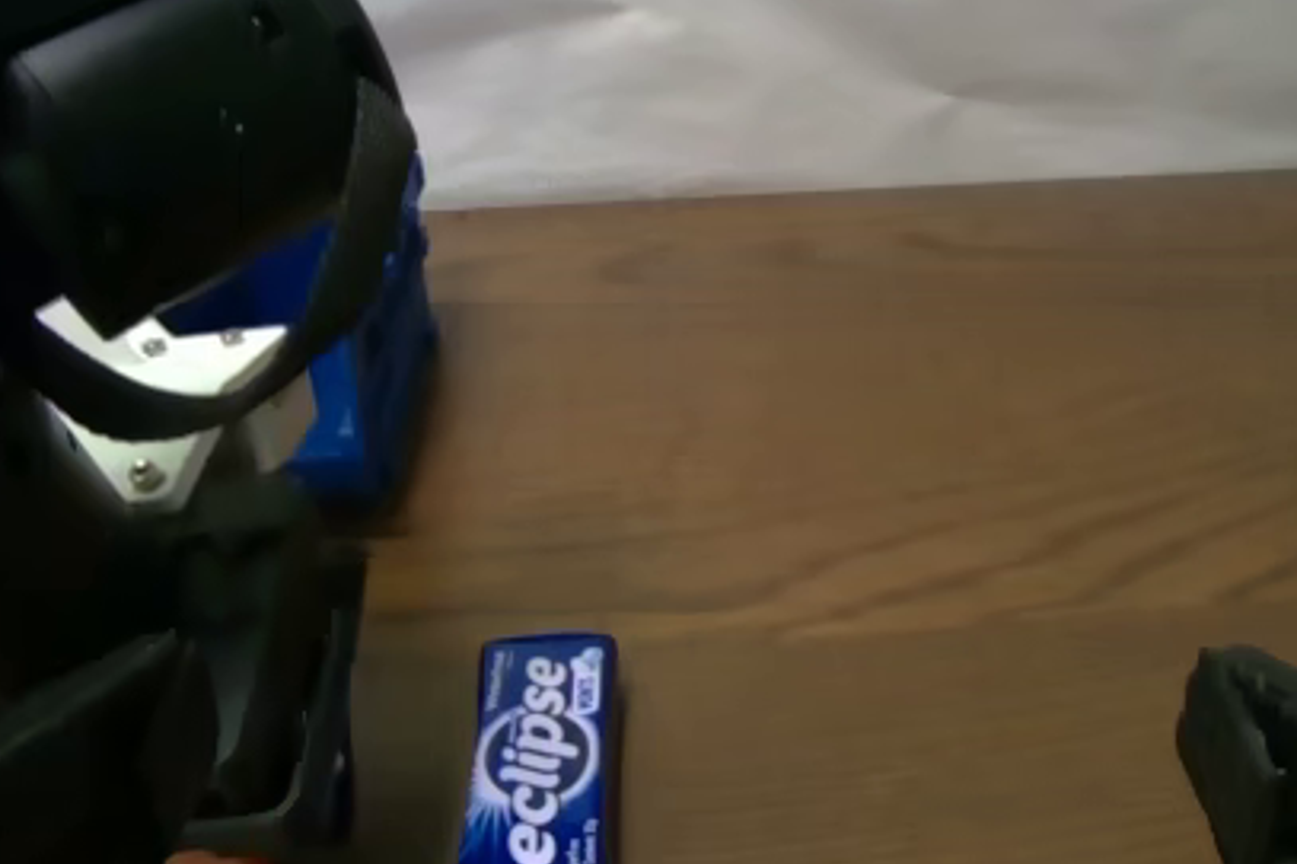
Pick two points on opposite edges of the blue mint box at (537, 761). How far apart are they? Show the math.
Actual size ≈ 3.6 cm
Endpoints: (472, 760), (615, 763)
Size in pixels = √((615 - 472)² + (763 - 760)²) = 143 px
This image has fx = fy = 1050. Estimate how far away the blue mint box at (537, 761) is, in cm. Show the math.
Distance = focal length × actual size / size in pixels = 1050 × 3.6 / 143 = 26.4 cm
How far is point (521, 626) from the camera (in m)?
0.333
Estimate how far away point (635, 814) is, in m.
0.274
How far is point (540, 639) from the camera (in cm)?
29.6
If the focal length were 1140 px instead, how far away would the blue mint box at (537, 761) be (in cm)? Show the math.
Distance = focal length × actual size / size in pixels = 1140 × 3.6 / 143 = 28.7 cm
